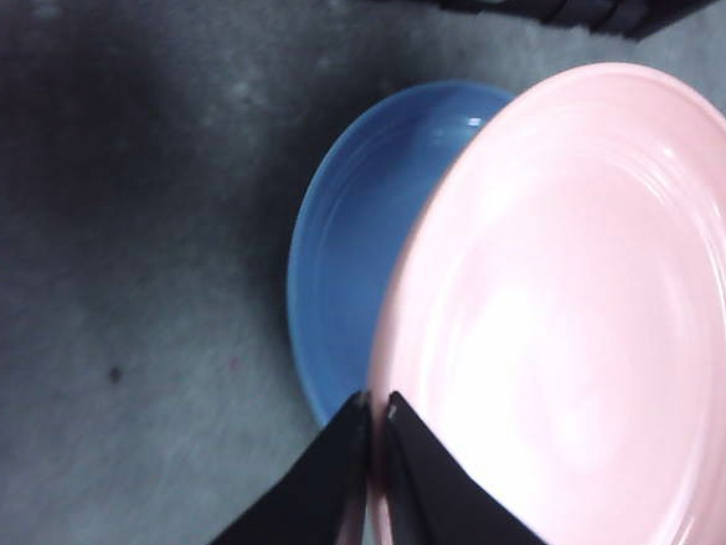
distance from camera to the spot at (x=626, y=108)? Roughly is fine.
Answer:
About 0.17 metres
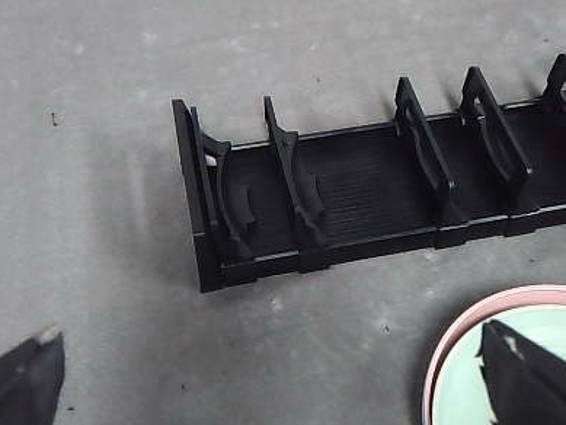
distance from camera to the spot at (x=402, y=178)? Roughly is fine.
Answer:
About 0.53 metres
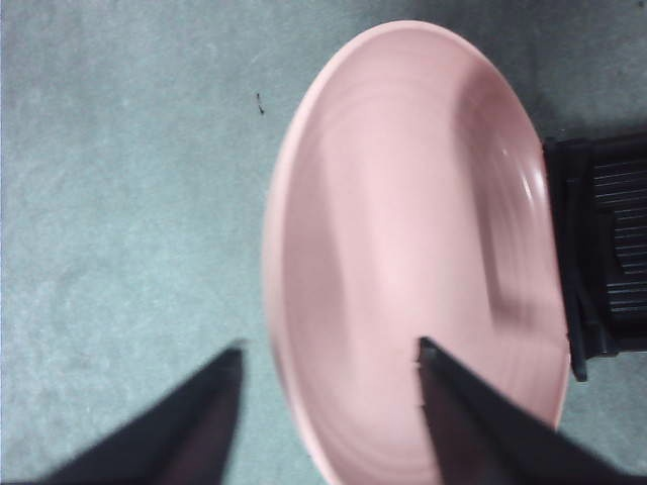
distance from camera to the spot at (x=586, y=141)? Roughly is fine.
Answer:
About 0.24 metres
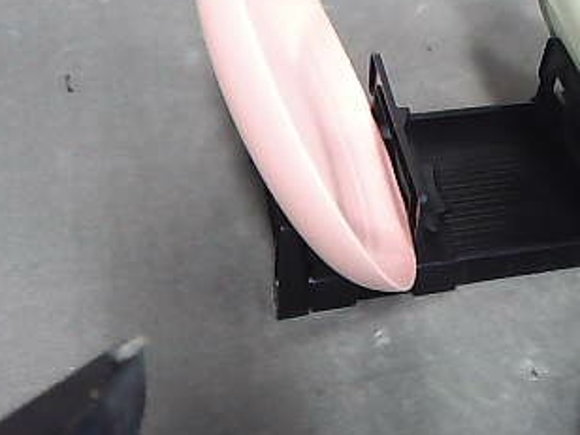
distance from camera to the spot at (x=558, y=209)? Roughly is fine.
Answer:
About 0.48 metres
